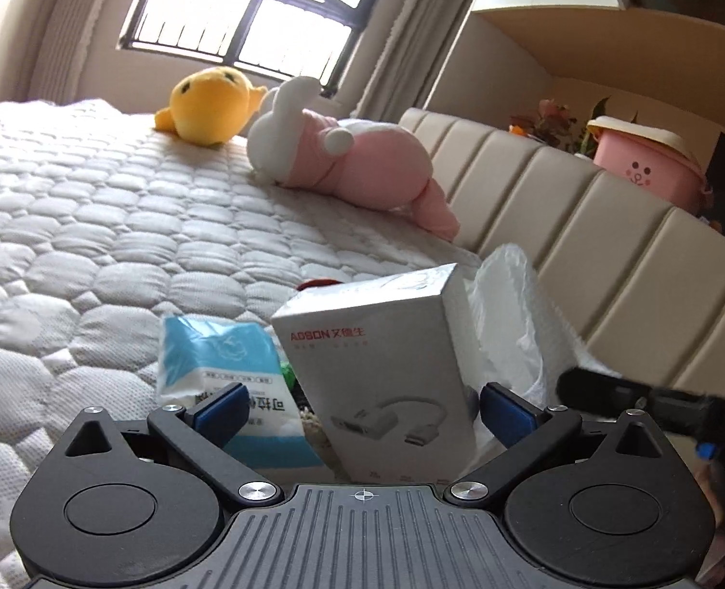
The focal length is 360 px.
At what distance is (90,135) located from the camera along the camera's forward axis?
585mm

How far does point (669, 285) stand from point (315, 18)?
2.176m

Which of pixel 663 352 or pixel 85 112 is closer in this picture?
pixel 663 352

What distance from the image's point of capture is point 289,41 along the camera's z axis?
1697 mm

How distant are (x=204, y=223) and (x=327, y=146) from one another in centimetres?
30.1

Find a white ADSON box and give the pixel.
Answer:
(387, 367)

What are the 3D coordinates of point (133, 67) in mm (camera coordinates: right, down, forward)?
(-1246, -1245, 1374)

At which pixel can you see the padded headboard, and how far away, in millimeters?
(579, 222), 619 millimeters

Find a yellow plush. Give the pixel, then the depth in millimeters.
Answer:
(208, 104), 697 millimeters

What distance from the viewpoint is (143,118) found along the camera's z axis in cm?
89.0

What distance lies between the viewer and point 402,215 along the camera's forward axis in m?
0.858

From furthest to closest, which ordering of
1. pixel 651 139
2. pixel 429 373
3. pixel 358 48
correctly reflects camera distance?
1. pixel 358 48
2. pixel 651 139
3. pixel 429 373

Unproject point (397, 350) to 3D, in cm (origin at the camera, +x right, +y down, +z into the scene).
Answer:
(1.1, 1.8, 11.6)

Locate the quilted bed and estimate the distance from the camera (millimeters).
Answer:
(98, 232), 305 millimeters

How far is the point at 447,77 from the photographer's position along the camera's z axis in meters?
1.259

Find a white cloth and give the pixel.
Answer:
[512, 314]

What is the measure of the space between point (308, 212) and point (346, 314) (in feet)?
1.732

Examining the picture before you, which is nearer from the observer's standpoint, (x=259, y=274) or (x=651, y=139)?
(x=259, y=274)

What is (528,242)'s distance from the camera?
2.379 ft

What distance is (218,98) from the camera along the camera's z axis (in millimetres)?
700

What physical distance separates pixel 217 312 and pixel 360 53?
2.073 metres

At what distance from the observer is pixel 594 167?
2.009ft
